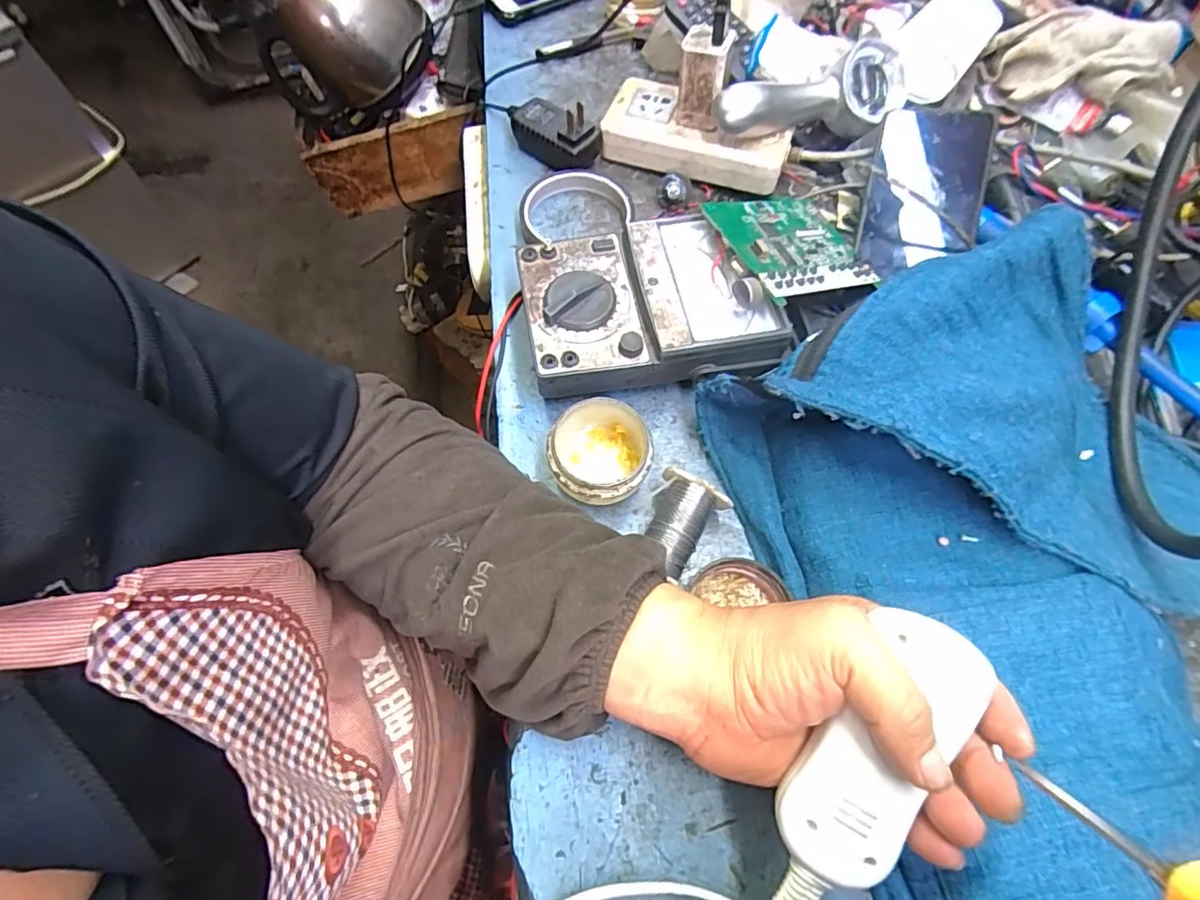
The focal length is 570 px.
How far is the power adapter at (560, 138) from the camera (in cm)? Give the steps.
Opposite edges: (512, 133), (601, 133)
Actual size ~ 7.2 cm
Size in the image = 601 - 512 = 89 px
Distance = focal length * actual size / size in the image = 570 * 7.2 / 89 = 46.1 cm
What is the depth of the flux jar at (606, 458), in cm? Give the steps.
Opposite edges: (599, 397), (599, 506)
Actual size ~ 6.8 cm
Size in the image = 506 - 397 = 109 px
Distance = focal length * actual size / size in the image = 570 * 6.8 / 109 = 35.6 cm
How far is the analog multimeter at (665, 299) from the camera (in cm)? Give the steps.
Opposite edges: (534, 374), (795, 333)
Actual size ~ 17.9 cm
Size in the image = sqrt((795 - 534)**2 + (374 - 333)**2) = 264 px
Distance = focal length * actual size / size in the image = 570 * 17.9 / 264 = 38.6 cm
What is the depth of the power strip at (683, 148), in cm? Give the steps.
Opposite edges: (603, 115), (786, 159)
Actual size ~ 15.2 cm
Size in the image = sqrt((786 - 603)**2 + (159 - 115)**2) = 188 px
Distance = focal length * actual size / size in the image = 570 * 15.2 / 188 = 46.1 cm
